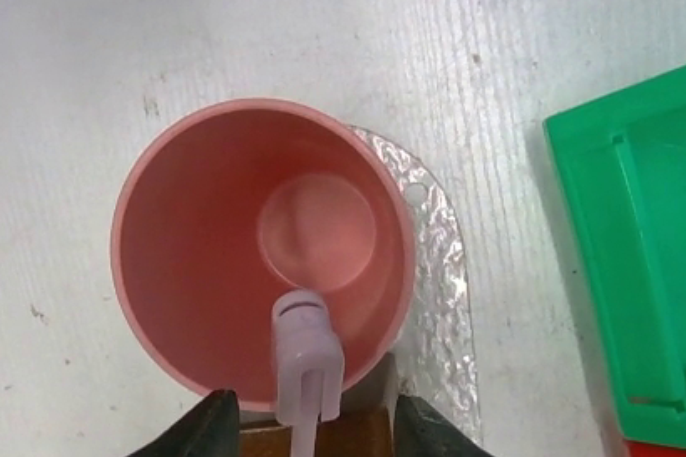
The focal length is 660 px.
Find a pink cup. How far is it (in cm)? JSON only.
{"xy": [256, 200], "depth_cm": 26.1}
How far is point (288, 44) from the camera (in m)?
0.257
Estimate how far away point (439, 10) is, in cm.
24.8
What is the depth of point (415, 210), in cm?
26.2
